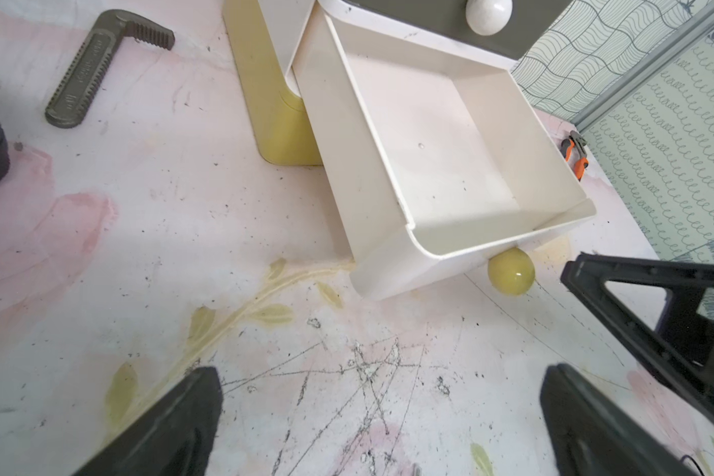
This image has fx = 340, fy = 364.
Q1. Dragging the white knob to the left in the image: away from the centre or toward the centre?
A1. Toward the centre

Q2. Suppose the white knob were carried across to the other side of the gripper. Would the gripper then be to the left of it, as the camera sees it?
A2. No

